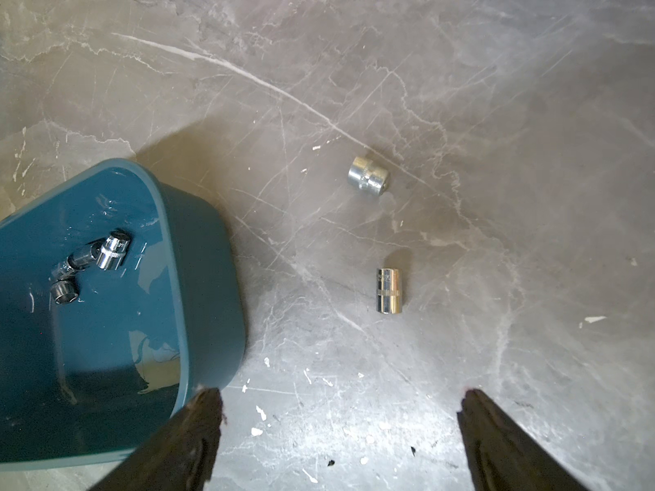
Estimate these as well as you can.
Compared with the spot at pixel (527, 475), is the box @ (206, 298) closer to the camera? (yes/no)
no
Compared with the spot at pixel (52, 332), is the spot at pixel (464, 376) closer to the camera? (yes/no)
yes
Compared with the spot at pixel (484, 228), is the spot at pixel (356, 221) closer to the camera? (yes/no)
no
